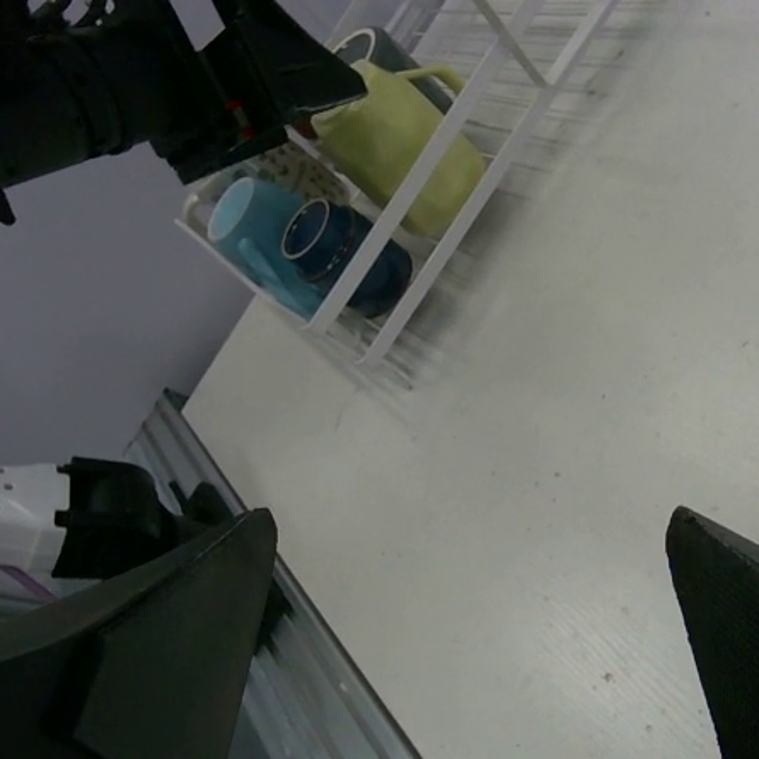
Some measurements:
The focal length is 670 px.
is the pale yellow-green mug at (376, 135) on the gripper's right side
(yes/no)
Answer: No
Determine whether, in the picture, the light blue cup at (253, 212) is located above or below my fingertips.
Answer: In the picture, the light blue cup at (253, 212) is above the fingertips.
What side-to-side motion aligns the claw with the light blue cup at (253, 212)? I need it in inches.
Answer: 6.4 in to the left, more or less.
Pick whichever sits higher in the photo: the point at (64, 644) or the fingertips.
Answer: The fingertips are higher in the photo.
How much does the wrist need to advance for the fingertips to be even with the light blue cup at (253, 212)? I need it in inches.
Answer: About 13.9 in along the axis.
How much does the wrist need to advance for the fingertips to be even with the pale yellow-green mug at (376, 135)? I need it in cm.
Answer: 35.0 cm in the pointing direction.
